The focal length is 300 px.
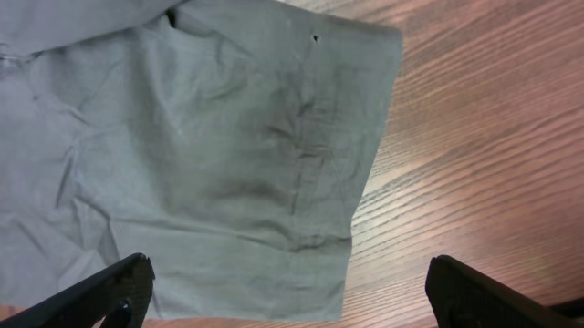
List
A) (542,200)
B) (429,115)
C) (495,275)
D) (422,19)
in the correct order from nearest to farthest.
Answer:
(422,19) < (429,115) < (542,200) < (495,275)

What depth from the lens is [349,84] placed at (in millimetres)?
222

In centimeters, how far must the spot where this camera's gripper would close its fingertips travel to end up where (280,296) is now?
23.4

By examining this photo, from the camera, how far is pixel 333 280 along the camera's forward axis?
0.294 m

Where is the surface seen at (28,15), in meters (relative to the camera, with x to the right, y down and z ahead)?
(-0.160, -0.091, 0.181)

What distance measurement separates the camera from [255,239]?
27.9 cm

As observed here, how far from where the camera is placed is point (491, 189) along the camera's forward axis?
0.251 m

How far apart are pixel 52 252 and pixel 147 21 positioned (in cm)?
25.1

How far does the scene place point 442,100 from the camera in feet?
0.738

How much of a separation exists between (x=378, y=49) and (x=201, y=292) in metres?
0.282

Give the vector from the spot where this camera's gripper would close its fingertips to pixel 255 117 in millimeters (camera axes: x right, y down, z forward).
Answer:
(-26, -71, 140)

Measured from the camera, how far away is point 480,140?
236mm

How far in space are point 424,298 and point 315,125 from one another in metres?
0.215

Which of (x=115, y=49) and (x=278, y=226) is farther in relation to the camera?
(x=278, y=226)

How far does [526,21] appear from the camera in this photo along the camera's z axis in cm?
20.3

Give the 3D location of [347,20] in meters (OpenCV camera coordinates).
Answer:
(0.041, -0.100, 0.207)

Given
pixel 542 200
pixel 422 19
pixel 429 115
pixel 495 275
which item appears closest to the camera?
pixel 422 19

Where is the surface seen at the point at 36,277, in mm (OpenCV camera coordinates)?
(-265, 120, 307)

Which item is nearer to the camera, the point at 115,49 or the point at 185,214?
the point at 115,49

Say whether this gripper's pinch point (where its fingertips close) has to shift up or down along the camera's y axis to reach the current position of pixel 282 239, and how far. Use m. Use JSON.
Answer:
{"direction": "down", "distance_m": 0.037}

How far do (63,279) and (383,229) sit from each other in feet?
1.082

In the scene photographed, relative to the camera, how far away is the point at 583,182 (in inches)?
9.68

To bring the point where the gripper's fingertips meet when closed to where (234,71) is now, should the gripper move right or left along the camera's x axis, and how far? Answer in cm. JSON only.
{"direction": "left", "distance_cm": 4.1}

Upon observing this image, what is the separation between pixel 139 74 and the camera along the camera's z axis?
225 millimetres

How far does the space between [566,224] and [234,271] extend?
12.10 inches

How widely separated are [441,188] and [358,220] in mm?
76

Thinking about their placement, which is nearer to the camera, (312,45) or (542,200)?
(312,45)
